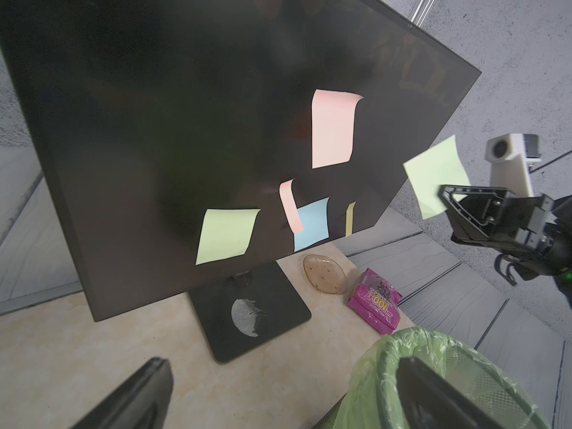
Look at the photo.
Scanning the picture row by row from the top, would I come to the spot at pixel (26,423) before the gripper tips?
No.
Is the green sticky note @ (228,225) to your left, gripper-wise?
Yes.
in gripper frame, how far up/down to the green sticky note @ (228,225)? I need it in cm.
5.5 centimetres down.
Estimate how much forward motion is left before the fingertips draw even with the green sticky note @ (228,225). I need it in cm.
21.0 centimetres.
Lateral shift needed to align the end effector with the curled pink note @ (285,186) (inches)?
0.7 inches to the right.
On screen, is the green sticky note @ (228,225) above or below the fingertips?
Above.
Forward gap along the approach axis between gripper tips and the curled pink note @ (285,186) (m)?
0.243 metres.
